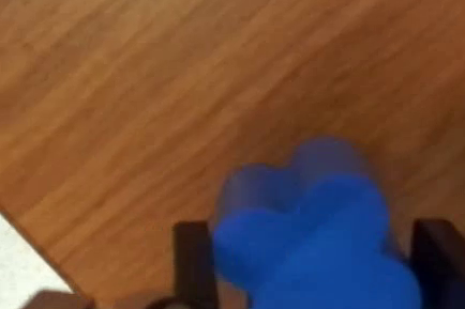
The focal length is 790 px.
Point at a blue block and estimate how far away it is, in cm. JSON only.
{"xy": [305, 250], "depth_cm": 15.4}
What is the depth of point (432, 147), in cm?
18.4
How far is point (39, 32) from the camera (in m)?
0.189
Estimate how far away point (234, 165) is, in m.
0.191
